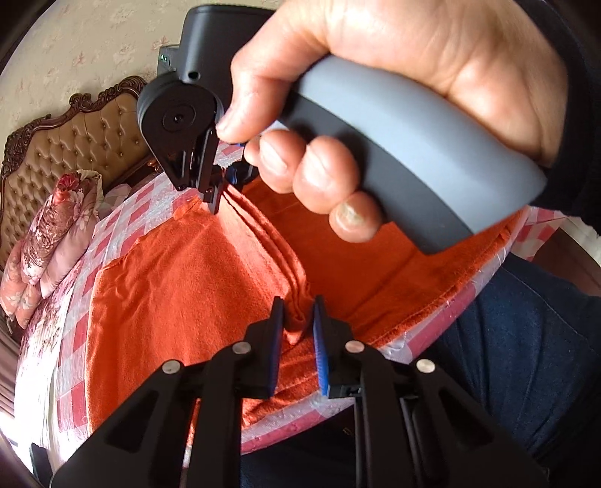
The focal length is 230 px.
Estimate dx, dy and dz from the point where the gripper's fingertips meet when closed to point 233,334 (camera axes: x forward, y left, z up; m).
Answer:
(-0.004, 0.038, -0.016)

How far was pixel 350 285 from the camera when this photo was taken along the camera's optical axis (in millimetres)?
131

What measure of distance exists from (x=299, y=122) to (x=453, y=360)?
244mm

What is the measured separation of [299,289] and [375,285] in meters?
0.043

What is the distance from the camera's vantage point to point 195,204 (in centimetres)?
23.9

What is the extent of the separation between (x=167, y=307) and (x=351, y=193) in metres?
0.162

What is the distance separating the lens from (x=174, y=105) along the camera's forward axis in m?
0.082

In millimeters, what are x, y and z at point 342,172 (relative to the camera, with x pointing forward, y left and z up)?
(59, -11, 20)

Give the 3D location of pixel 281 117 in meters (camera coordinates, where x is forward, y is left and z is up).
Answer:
(0.077, 0.007, 0.048)

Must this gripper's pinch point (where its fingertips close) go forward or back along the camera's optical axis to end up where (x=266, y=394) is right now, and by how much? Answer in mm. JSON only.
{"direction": "back", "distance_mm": 68}

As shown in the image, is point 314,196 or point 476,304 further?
point 476,304

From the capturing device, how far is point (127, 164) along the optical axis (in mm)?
1101

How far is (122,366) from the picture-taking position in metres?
0.127

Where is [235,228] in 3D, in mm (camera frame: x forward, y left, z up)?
(180, 50, 15)

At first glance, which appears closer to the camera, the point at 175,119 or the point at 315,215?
the point at 175,119

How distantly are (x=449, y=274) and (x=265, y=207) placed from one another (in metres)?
0.153

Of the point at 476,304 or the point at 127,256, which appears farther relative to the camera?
the point at 127,256

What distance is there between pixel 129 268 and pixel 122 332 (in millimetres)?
77

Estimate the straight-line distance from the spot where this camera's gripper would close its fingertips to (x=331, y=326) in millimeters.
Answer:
40

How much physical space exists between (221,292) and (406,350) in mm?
120

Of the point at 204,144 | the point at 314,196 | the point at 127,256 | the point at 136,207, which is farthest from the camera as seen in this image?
the point at 136,207

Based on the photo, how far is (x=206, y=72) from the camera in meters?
0.069

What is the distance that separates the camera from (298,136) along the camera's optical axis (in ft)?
0.229

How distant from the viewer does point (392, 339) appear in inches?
4.16

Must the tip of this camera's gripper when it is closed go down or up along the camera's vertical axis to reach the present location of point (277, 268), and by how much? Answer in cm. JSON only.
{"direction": "up", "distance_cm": 2.2}

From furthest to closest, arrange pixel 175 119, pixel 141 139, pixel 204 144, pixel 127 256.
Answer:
1. pixel 141 139
2. pixel 127 256
3. pixel 204 144
4. pixel 175 119

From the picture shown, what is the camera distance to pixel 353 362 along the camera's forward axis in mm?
70
